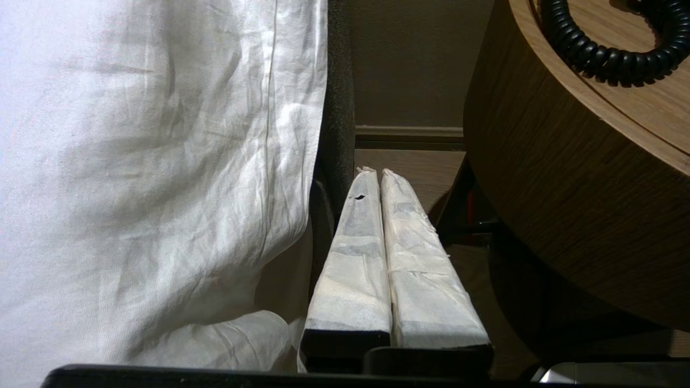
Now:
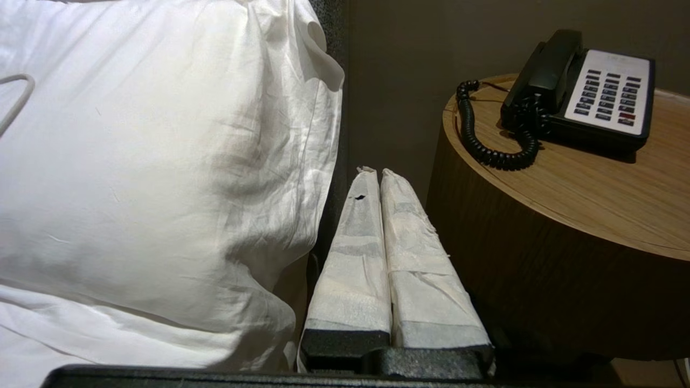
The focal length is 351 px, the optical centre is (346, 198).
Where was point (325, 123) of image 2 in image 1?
[301, 19]
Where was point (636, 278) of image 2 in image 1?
out of view
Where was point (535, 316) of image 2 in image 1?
[627, 295]
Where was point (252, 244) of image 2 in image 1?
[184, 301]
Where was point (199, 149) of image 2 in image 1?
[28, 142]
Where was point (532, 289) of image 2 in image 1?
[635, 270]
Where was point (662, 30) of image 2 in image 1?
out of view
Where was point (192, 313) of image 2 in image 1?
out of view
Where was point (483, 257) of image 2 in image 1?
[560, 217]
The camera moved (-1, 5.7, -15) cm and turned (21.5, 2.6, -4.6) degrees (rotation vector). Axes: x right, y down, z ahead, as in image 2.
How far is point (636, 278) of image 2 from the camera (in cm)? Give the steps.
Match in image 1: out of view, so can't triangulate
Estimated depth ≈ 29.8 cm
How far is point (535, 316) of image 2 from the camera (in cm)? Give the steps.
Match in image 1: (627, 295)
Lens distortion: small
With the camera's turn undone = (627, 295) rotated by (-21.5, -2.6, 4.6) degrees = (642, 482)
Parallax in y = 482 − 316 = 166 px
Pixels from centre = 482 − 198 = 284 px
Depth = (focal length × move down − pixels from centre × move ahead) / parallax = (351 × 5.7 − 284 × (-15)) / 166 = (2000.7 − (-4260)) / 166 = 6260.7 / 166 = 37.7 cm
